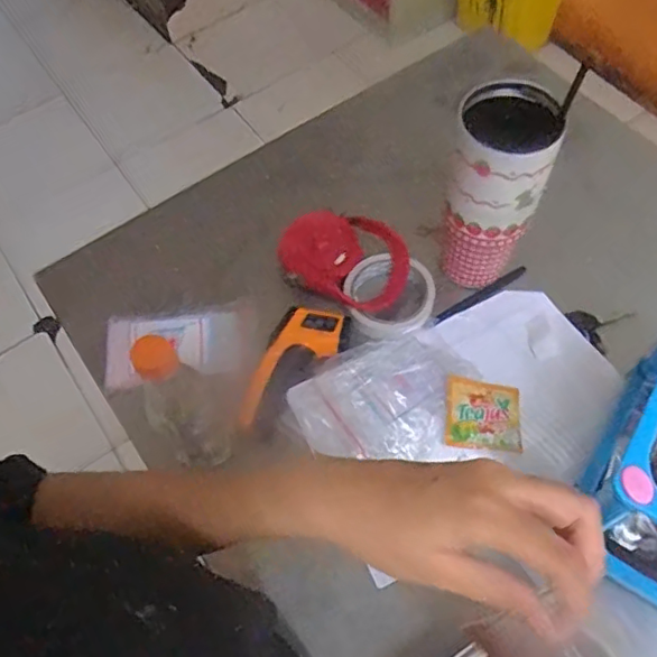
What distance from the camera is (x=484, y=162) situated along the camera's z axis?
54.0 cm

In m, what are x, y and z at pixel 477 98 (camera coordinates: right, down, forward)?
(0.129, -0.200, 0.569)

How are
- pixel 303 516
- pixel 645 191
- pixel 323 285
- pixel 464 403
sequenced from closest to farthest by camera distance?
pixel 303 516
pixel 464 403
pixel 323 285
pixel 645 191

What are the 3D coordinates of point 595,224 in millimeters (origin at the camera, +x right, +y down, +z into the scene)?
(417, -162, 1019)

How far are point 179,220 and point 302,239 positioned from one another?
187 millimetres

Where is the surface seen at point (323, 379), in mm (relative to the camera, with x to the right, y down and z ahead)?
(-5, 51, 655)

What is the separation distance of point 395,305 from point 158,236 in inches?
12.22

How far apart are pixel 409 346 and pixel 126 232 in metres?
0.380

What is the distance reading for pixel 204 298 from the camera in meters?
0.745

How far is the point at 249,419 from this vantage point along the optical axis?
0.644m

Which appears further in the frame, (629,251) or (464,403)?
(629,251)

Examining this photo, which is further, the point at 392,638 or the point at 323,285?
the point at 323,285

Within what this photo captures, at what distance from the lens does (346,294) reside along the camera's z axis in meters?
0.708

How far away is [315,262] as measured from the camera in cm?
70.6

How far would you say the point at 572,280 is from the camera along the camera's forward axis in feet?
3.458

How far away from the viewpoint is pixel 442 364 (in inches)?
25.96

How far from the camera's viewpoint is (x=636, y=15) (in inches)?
77.24

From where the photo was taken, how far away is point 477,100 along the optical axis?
569mm

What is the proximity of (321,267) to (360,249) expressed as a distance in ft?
0.163

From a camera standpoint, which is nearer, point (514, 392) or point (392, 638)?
point (392, 638)

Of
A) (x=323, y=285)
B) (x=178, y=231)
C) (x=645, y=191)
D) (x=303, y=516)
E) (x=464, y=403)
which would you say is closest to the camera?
(x=303, y=516)

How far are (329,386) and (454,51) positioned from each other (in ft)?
1.675

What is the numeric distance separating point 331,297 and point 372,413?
5.48 inches
